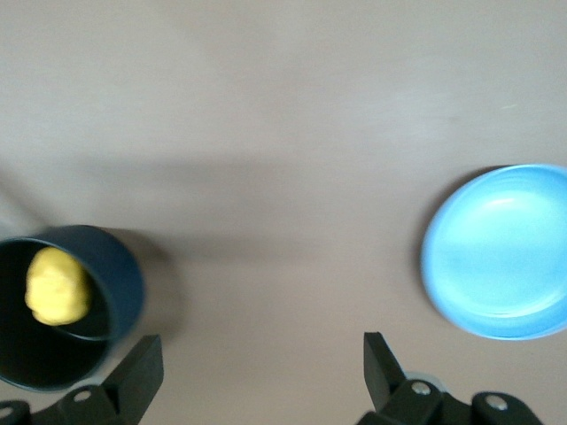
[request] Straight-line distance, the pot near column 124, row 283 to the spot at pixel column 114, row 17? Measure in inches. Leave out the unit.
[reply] 11.4
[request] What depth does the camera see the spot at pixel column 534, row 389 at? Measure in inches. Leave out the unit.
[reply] 16.4
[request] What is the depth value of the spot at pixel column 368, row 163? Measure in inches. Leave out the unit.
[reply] 14.9
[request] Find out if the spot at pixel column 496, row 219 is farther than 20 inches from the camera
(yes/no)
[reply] No.
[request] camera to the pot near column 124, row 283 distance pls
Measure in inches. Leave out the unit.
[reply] 14.9
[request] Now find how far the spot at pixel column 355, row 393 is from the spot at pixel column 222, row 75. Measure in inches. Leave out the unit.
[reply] 16.3
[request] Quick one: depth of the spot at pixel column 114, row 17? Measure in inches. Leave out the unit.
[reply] 14.3
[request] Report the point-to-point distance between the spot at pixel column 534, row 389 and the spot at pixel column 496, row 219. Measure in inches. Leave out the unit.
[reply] 8.9
